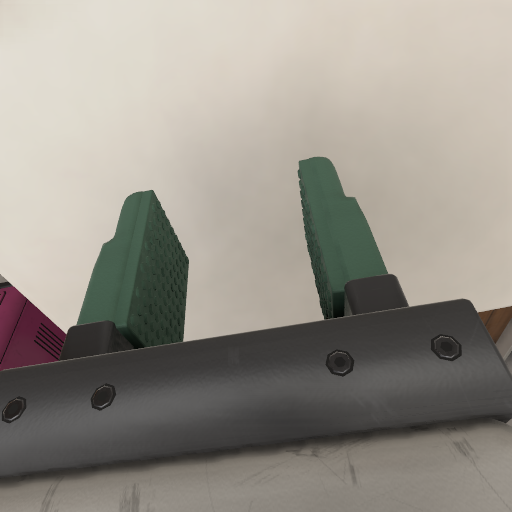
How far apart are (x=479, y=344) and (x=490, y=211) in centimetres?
24.4

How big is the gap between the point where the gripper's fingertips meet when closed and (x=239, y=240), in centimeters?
12.3

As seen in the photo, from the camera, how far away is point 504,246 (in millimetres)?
289

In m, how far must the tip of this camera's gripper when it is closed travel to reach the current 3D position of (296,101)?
0.091

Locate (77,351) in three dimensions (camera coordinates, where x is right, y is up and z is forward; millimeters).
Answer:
(-40, -21, 79)

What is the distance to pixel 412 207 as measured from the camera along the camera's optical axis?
24.8cm

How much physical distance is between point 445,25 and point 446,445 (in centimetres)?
18.9

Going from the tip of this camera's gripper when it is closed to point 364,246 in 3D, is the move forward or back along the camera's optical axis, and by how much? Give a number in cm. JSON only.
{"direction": "back", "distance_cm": 4.5}

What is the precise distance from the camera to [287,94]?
0.601ft

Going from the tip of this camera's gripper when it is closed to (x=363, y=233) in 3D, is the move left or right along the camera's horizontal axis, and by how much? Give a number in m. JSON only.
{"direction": "right", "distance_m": 0.033}

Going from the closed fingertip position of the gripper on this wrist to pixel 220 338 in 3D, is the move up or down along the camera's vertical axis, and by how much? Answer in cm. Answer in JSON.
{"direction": "down", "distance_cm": 3.0}

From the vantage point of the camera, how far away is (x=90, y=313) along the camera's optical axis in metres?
0.087

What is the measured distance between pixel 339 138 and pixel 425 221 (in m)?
0.102

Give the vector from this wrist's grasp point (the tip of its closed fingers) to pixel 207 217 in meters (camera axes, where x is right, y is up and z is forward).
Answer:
(-0.025, 0.011, 0.105)

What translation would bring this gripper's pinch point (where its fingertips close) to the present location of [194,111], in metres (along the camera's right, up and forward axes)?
(-0.025, 0.060, 0.054)

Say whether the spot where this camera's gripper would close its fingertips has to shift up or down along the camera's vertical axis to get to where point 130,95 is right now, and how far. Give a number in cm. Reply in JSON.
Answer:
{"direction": "up", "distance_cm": 6.4}

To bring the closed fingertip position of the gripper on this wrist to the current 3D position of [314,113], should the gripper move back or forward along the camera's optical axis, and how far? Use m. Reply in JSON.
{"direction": "forward", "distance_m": 0.062}

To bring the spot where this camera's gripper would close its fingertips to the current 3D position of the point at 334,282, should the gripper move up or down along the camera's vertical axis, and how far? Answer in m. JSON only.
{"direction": "down", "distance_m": 0.020}

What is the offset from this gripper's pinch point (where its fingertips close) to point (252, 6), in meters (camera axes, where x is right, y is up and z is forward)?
(0.005, 0.093, 0.024)

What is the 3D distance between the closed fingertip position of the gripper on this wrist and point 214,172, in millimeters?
90
